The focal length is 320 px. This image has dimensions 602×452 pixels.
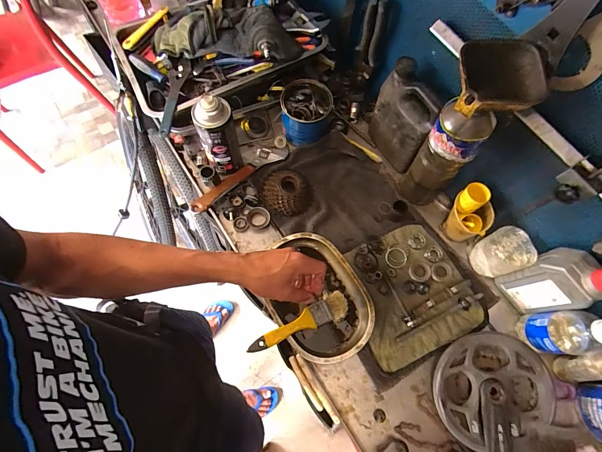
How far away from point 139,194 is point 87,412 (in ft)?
3.72

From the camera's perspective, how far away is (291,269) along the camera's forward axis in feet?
1.48

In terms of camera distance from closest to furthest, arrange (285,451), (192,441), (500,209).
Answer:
(192,441) → (500,209) → (285,451)

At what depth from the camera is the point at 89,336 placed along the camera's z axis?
0.28 meters

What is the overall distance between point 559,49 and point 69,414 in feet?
1.87

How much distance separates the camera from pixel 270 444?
1.20m

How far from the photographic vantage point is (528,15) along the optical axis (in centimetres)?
37.7

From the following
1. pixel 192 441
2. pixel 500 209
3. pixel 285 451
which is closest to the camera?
pixel 192 441

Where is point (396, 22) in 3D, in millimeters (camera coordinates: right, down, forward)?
(165, -350, 559)

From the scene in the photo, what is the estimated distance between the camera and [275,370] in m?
1.30

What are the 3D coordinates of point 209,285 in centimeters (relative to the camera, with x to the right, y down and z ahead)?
(-38.5, 25.0, 136.2)

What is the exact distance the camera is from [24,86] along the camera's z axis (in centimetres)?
161.3

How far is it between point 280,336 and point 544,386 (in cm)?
41.6

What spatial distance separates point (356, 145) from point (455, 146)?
10.01 inches

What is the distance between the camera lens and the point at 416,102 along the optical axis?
0.55 m

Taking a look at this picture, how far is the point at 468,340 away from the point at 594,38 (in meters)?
0.42

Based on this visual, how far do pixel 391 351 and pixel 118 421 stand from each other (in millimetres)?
421

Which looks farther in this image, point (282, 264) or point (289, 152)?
point (289, 152)

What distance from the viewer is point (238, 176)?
0.63m

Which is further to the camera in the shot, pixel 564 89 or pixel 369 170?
pixel 369 170

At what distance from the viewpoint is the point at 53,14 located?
1.90m

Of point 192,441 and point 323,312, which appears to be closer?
point 192,441
